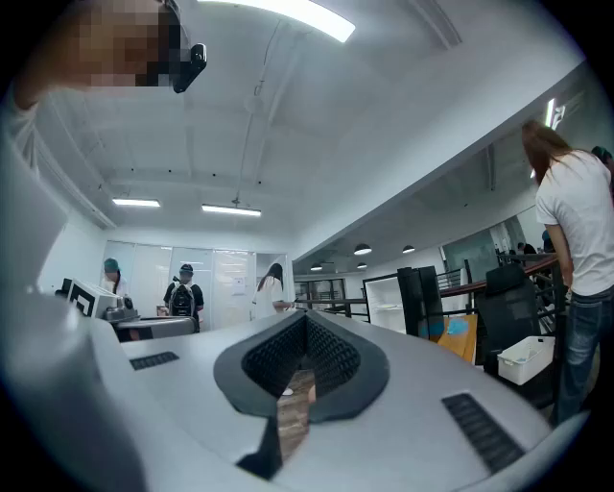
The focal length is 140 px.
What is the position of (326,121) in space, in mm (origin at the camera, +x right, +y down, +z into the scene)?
(316, -2083, 2085)

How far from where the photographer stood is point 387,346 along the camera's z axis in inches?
2.18

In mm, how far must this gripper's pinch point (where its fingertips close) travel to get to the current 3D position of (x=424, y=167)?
1887

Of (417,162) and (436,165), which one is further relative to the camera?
(417,162)

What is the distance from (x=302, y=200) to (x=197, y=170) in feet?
8.766

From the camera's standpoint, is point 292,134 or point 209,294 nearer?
point 292,134

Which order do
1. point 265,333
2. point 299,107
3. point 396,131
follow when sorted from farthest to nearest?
point 299,107, point 396,131, point 265,333

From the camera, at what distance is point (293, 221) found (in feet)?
14.502

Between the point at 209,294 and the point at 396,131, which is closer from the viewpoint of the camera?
the point at 396,131

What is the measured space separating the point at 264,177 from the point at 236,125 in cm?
129.4

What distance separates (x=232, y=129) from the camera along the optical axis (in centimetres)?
197.1

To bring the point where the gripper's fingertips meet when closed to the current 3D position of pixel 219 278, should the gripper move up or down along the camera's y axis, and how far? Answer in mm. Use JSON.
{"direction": "down", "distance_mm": 817}

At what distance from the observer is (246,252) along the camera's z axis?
363.9cm

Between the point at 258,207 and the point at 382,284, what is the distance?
368.0 centimetres

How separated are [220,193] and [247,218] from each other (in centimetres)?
99.8

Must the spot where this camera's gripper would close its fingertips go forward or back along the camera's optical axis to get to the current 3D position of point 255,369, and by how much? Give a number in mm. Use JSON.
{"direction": "back", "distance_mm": 53}

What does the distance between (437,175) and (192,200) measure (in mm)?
4926

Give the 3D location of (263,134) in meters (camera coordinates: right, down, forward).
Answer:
(-0.796, -1.909, 2.167)

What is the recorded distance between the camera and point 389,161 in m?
1.638

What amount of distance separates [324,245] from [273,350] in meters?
3.068

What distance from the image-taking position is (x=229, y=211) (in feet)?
8.876

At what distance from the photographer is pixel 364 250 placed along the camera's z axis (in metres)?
3.967

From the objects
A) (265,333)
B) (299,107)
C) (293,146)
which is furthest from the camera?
(293,146)

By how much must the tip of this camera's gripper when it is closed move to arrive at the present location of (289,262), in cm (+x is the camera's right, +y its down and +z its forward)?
(-54.2, 54.1, 401.4)

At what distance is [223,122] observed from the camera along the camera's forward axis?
5.981 ft

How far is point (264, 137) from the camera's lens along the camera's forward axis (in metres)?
2.160

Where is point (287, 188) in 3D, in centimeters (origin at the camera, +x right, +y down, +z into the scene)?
(-53.1, -134.5, 352.9)
